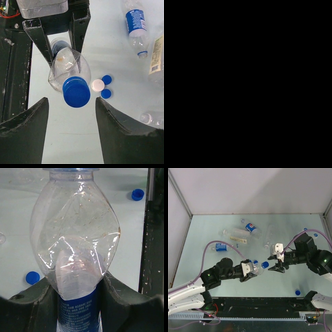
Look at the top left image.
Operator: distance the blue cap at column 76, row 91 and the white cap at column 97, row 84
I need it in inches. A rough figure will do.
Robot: 12 inches
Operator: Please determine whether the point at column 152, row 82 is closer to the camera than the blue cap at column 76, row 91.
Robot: no
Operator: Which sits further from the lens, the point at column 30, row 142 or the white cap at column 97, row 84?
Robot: the white cap at column 97, row 84
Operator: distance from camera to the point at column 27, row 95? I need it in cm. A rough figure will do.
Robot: 42 centimeters
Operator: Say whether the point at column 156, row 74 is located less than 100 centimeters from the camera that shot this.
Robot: yes
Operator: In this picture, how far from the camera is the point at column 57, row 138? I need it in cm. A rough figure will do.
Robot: 41 centimeters
